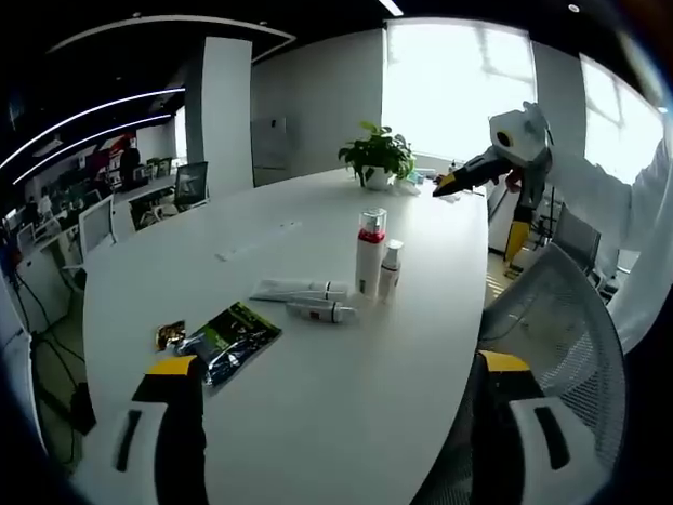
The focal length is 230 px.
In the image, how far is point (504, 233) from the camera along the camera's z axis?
6.314 ft

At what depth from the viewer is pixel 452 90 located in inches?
69.93

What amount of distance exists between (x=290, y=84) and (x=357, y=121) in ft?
4.469

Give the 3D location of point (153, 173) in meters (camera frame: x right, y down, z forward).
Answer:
(-2.984, -1.282, 2.655)

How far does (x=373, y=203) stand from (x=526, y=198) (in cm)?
76.2

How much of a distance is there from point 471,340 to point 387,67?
2953mm

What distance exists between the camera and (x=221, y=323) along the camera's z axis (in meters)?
0.346

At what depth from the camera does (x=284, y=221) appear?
0.762 metres

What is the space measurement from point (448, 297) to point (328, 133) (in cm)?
293.0

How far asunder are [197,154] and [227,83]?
3.354 ft

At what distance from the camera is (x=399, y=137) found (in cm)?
114.0

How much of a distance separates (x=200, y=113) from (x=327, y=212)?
255.0 cm

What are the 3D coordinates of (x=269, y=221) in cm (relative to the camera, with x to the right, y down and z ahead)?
(-23.1, -10.9, 76.8)

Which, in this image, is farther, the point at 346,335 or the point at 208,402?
the point at 346,335

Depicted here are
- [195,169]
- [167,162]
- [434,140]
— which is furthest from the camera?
[167,162]

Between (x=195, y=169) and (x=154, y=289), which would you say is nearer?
(x=154, y=289)

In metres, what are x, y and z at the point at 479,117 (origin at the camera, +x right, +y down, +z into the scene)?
(1.509, -1.434, 1.748)

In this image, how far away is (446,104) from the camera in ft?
6.226

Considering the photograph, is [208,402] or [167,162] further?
[167,162]

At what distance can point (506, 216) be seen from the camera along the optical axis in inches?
72.60

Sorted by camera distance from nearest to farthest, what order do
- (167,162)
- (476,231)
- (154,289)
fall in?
(154,289) → (476,231) → (167,162)

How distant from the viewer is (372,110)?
7.713 feet

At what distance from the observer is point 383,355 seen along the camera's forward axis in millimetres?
309
